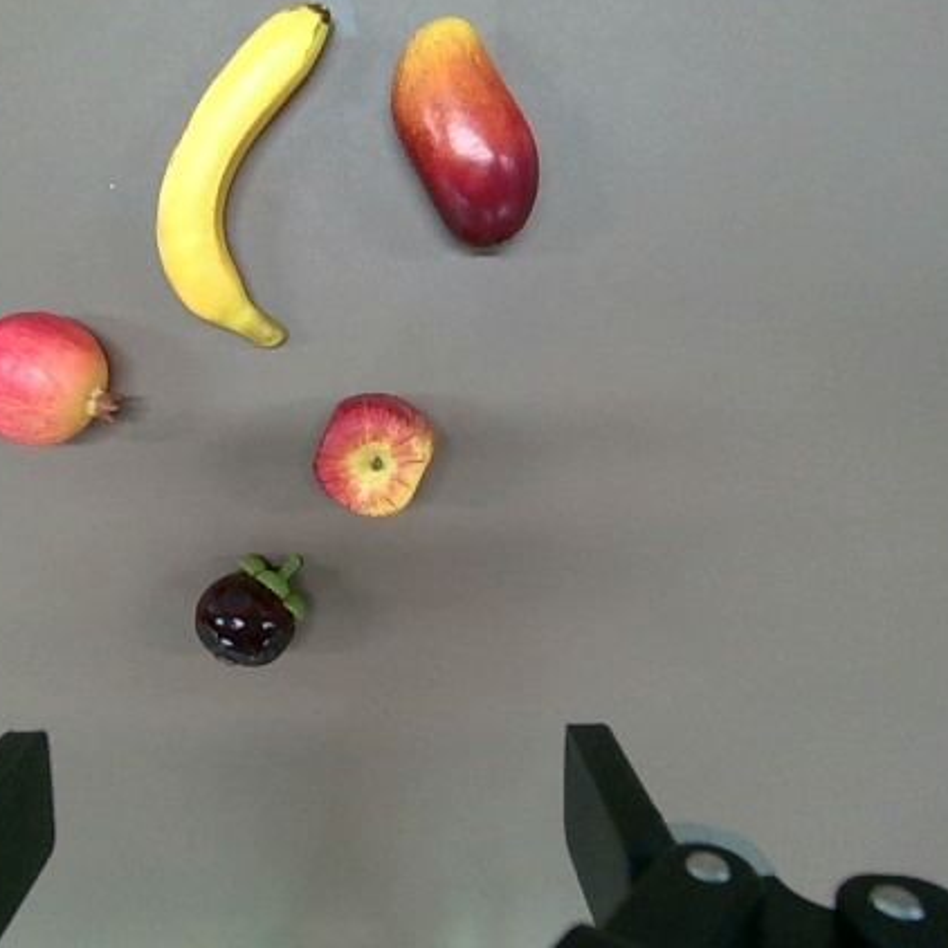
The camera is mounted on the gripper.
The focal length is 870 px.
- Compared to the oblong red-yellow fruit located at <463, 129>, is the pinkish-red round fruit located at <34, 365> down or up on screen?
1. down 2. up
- 1
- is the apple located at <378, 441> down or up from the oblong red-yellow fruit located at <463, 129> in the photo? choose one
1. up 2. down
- 2
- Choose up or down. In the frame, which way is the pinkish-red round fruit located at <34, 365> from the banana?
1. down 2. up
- 1
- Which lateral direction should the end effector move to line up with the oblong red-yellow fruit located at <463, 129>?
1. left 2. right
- 2
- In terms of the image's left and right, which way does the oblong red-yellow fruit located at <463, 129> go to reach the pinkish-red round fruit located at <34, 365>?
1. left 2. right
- 1
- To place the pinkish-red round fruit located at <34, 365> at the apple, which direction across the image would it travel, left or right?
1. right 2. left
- 1
